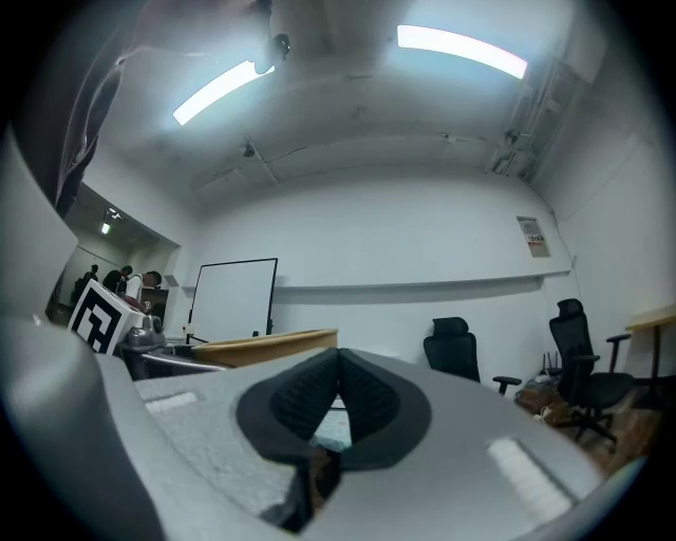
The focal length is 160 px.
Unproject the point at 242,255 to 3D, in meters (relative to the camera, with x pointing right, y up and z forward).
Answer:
(-1.190, 0.183, 1.804)

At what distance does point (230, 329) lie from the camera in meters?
1.327

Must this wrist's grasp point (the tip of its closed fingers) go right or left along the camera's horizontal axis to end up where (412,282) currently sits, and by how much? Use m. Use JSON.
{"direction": "right", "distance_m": 0.654}

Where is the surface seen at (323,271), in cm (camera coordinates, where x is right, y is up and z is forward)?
(-13.9, -1.1, 151.6)

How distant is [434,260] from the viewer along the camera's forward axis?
4.386 ft

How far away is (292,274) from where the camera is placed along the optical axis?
1.571 meters

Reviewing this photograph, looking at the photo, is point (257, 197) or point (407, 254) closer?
point (407, 254)

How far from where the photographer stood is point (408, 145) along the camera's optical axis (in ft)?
5.111

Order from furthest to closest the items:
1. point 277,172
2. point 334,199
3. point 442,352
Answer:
point 277,172 → point 334,199 → point 442,352

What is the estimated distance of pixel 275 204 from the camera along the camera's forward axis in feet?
6.478

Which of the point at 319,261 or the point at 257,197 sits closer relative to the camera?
the point at 319,261

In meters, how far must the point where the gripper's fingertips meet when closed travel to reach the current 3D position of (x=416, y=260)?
1.463

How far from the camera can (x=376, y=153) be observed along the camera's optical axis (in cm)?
171.9

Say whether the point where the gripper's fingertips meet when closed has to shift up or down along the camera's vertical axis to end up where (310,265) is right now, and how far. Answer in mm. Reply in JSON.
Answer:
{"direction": "up", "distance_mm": 94}

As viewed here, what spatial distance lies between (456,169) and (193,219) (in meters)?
4.167

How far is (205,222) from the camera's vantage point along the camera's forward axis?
2268mm

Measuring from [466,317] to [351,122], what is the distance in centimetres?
238.7

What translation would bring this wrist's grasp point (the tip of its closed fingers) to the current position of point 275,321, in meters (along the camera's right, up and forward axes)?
(-0.665, -0.500, 1.483)

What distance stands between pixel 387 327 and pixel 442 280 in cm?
64.4

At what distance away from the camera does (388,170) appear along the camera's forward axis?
1804 mm

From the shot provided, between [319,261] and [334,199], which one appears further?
[334,199]

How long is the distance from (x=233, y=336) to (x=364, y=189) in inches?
82.83

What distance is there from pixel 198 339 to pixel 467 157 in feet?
13.227

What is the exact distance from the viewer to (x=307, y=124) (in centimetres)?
143.8

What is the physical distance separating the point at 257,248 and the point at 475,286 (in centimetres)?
242.3

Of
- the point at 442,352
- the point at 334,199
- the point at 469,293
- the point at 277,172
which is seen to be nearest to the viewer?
the point at 442,352

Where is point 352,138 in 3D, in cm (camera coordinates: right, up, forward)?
(15.7, 147.6, 149.8)
